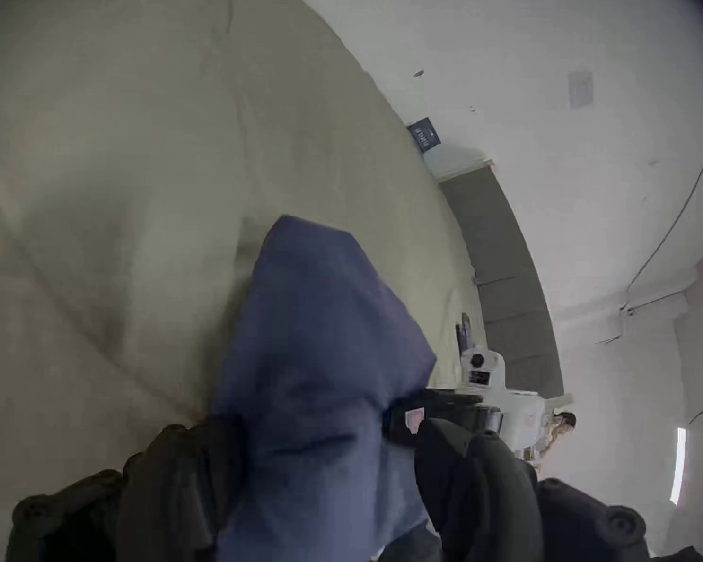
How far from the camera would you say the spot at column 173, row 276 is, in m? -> Roughly 0.093 meters.
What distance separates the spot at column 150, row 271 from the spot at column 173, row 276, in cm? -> Roughly 1.0 centimeters.
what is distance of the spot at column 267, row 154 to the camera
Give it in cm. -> Roughly 16.6 centimeters.
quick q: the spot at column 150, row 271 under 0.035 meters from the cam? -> No.
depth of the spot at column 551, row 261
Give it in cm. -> Roughly 224.2 centimeters.
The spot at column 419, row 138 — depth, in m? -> Roughly 1.183 meters.
